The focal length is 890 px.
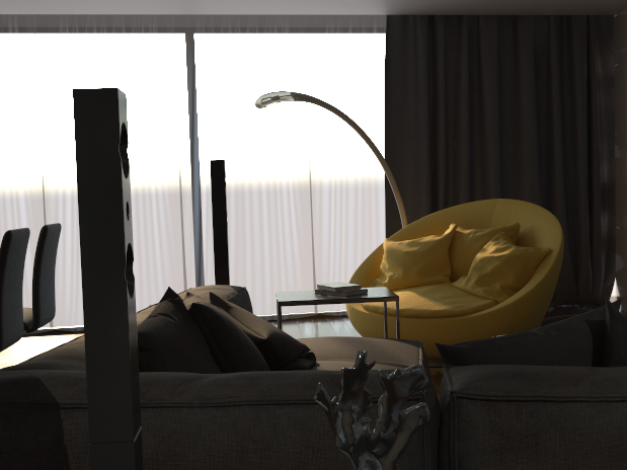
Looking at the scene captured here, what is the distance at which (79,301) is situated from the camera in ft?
24.2

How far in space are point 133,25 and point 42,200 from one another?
5.26 feet

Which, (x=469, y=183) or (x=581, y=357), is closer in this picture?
(x=581, y=357)

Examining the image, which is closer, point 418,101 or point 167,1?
point 167,1

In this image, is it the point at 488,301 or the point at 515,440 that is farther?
the point at 488,301

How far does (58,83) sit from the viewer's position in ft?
24.0

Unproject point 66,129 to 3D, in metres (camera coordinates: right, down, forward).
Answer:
(-1.99, -0.85, 7.25)

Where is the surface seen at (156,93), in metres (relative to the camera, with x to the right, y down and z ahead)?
(-1.30, -1.17, 7.42)

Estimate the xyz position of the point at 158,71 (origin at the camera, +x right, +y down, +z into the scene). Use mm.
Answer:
(-1270, -1344, 7357)

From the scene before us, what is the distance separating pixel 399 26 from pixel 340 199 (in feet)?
5.00

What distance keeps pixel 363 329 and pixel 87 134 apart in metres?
4.36

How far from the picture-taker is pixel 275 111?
7577 millimetres

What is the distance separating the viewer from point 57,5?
6.49 meters

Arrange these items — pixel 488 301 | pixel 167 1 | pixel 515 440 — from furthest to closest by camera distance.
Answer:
pixel 167 1 → pixel 488 301 → pixel 515 440

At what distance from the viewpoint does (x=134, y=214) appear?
742 centimetres

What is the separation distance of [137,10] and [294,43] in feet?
4.67

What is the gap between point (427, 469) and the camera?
182 cm

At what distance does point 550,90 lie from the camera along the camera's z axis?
7.55 m

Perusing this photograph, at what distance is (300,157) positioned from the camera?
762cm

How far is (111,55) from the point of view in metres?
7.37

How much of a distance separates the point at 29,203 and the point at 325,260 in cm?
248

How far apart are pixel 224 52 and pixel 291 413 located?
5964 millimetres

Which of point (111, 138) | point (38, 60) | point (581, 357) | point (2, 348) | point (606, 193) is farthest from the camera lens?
point (606, 193)
